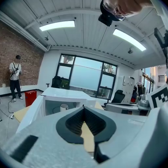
Tell me how far into the scene the white cup at column 63, row 107 sits, measured from the camera. Answer in centimeters. Leave out the unit.

38

Which is further off, pixel column 89, row 45 or pixel column 73, row 64?

pixel column 73, row 64

Estimate the real-world distance between pixel column 36, row 82 and the white cup at column 63, row 107. Answer in centimeters. Leave out the unit.

330

Estimate the camera's range to pixel column 79, row 61. Answer in centimeters. Leave out the unit.

262

what depth is pixel column 102, row 103 at
Answer in centimeters. Leave out the unit.

253

camera to pixel column 40, row 90 distance pls
Answer in centimeters. Leave out the unit.

241

